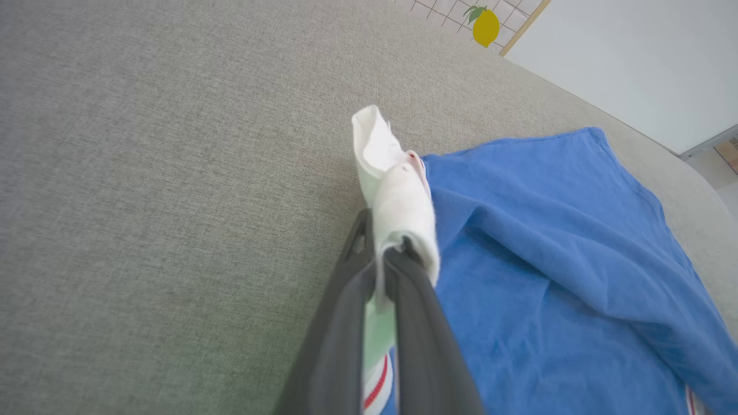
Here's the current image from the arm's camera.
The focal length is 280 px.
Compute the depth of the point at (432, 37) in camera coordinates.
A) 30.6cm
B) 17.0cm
A
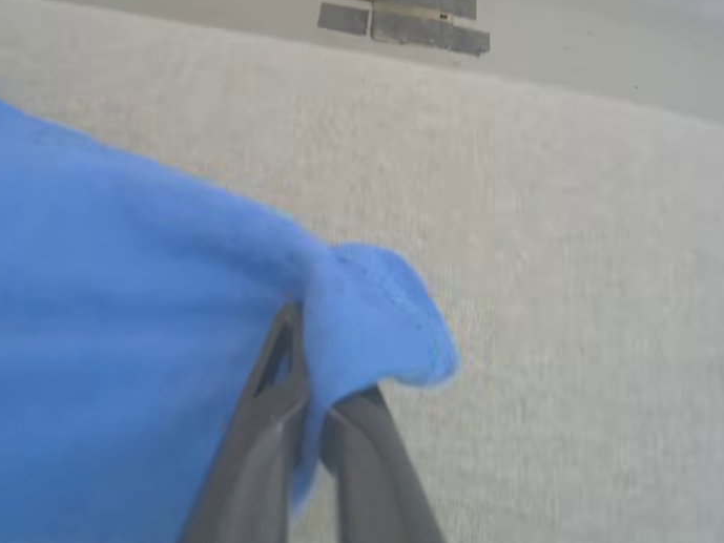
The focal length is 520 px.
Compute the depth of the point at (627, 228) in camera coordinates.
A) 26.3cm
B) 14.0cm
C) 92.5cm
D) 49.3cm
A
